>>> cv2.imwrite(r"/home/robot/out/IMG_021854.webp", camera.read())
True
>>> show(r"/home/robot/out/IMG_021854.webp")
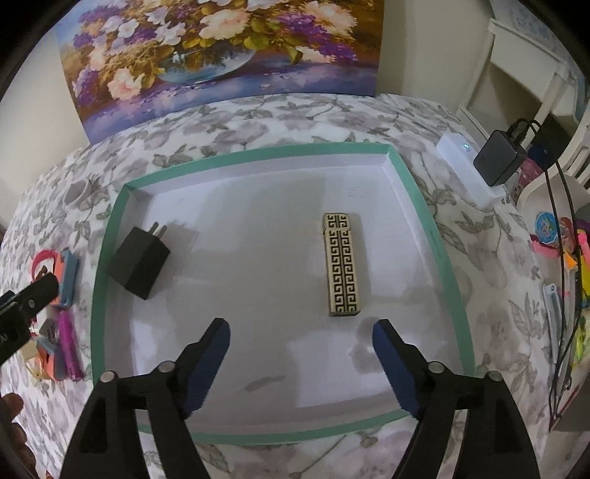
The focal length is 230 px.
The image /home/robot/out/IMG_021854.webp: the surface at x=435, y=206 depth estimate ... 0.21 metres
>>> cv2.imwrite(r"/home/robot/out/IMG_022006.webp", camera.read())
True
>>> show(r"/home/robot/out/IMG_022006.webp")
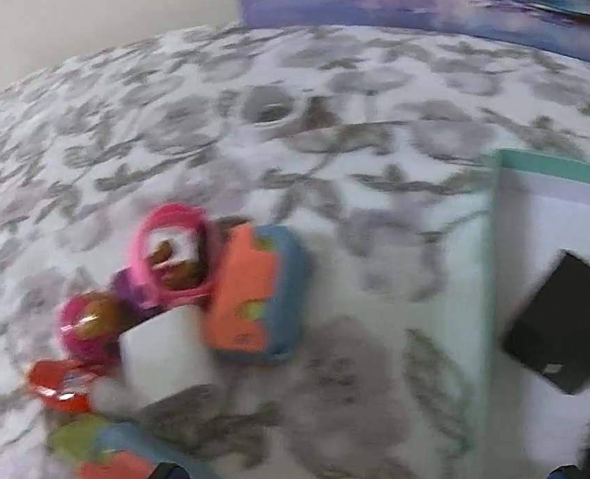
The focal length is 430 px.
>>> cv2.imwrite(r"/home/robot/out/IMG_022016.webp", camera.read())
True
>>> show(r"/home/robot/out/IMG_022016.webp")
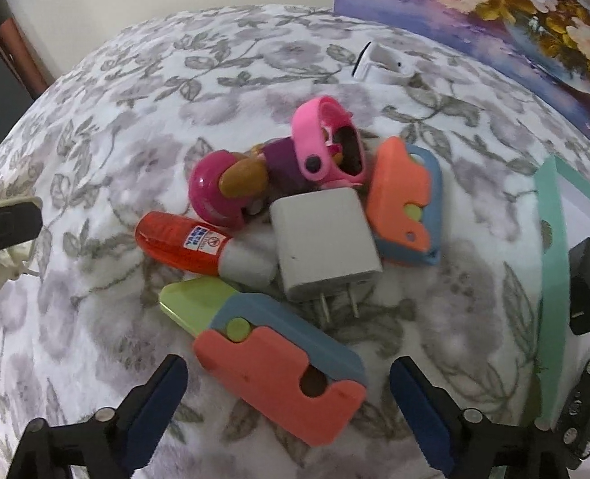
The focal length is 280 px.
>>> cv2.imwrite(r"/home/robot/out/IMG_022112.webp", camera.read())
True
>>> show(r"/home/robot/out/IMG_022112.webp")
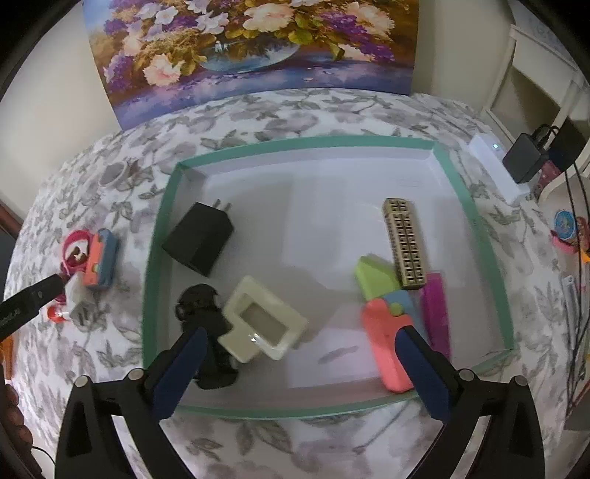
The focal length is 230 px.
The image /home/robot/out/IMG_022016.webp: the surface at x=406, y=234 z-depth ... 0.12 metres
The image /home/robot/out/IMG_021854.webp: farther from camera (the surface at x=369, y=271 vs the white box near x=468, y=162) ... the white box near x=468, y=162
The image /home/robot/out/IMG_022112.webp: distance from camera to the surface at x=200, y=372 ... 0.13 metres
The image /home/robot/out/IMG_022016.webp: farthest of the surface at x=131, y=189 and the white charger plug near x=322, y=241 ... the surface at x=131, y=189
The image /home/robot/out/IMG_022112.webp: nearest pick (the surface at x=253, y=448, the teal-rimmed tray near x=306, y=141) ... the surface at x=253, y=448
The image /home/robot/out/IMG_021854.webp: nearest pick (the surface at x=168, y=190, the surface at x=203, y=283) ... the surface at x=203, y=283
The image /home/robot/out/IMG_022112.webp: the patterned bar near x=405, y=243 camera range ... 0.17 metres
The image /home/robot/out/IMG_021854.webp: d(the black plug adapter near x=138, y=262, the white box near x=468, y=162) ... 0.37 metres
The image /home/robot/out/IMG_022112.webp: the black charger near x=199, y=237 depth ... 0.16 metres
